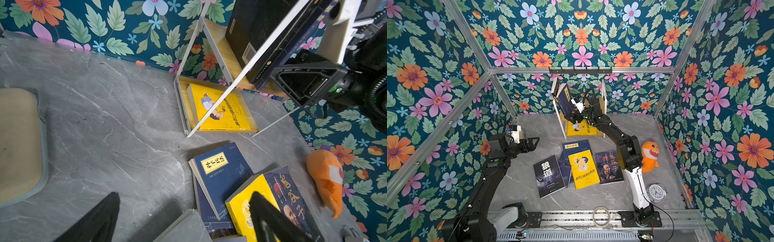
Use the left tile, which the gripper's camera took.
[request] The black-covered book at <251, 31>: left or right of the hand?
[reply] Right
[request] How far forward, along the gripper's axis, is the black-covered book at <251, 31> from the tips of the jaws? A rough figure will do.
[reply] 21 centimeters
